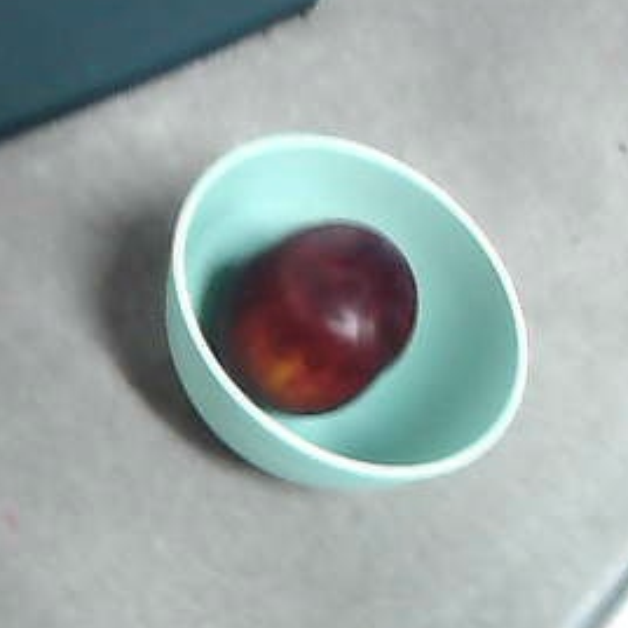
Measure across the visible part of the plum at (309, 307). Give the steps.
Real size ≈ 5.4 cm
Edge pixels: (256, 258), (379, 373)
Size in pixels = √((379 - 256)² + (373 - 258)²) = 168 px
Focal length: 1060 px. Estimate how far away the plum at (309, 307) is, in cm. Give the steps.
Depth = focal length · real size / size in pixels = 1060 · 5.4 / 168 = 34.1 cm
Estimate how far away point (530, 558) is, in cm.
38.4
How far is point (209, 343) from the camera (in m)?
0.360
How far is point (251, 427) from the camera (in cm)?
31.7
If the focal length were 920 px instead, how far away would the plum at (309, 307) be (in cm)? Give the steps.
Depth = focal length · real size / size in pixels = 920 · 5.4 / 168 = 29.6 cm
